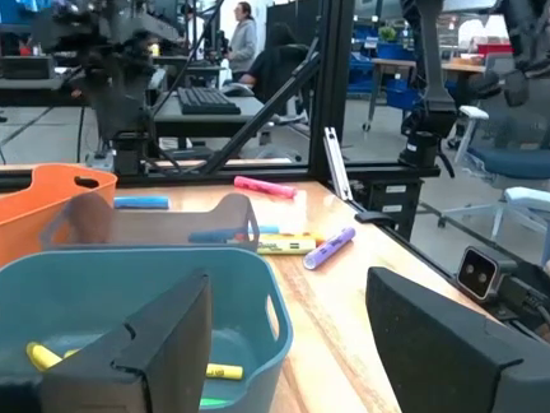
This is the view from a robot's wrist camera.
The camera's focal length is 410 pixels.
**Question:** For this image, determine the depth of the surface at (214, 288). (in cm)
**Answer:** About 34.9 cm

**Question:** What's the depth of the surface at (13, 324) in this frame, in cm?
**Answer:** About 29.0 cm

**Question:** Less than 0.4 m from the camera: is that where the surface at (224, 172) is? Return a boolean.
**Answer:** False

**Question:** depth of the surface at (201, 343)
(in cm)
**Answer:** About 9.0 cm

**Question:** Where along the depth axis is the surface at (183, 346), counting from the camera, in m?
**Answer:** About 0.076 m

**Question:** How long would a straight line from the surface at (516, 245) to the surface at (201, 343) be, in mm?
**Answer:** About 2767 mm

